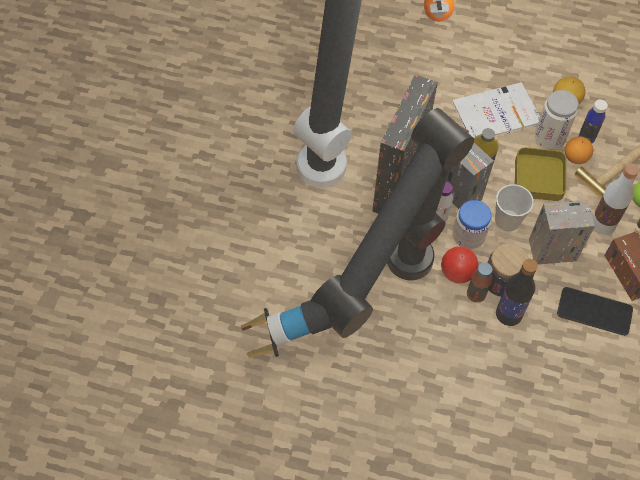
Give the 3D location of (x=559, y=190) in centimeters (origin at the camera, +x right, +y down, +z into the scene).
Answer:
(57.0, -11.8, 233.0)

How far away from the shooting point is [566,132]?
233.6 centimetres

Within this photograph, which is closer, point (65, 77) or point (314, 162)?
point (314, 162)

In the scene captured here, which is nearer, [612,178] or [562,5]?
[612,178]

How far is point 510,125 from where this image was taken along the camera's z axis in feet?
7.908

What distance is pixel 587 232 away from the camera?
212.1 centimetres

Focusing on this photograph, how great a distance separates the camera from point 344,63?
6.573ft

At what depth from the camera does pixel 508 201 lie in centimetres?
227.5

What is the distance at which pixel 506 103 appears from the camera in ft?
8.016

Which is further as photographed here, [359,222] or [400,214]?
[359,222]

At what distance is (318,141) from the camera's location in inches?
86.04

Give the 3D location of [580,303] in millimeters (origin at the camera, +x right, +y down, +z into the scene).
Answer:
(580, 141, 2179)

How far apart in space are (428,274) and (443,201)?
169 millimetres

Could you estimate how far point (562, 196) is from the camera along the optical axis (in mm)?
2309

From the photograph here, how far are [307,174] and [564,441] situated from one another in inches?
32.67

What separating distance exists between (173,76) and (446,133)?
93.4 cm

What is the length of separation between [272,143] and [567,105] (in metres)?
0.704
